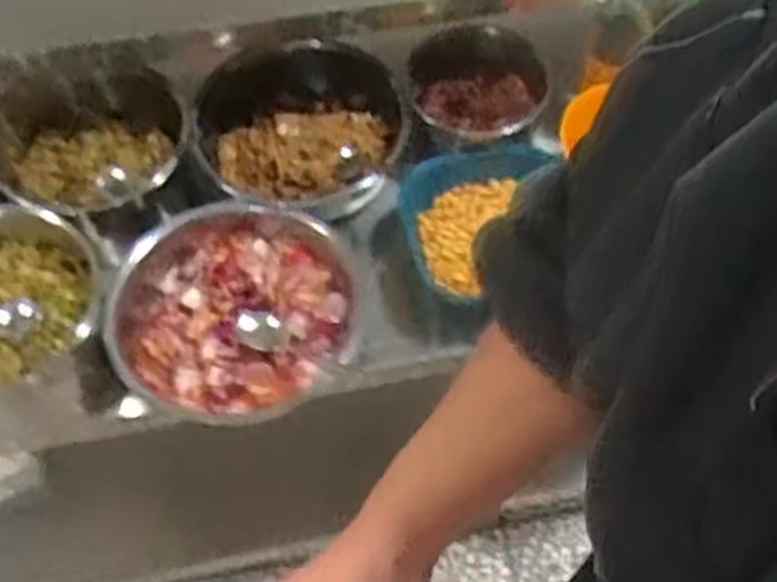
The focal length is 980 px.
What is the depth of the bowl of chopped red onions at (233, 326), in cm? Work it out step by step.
Edges: (103, 313), (363, 313)
Actual size ≈ 25.9 cm
Apparent size = 363 - 103 = 260 px
Depth = focal length × actual size / apparent size = 980 × 25.9 / 260 = 97.6 cm
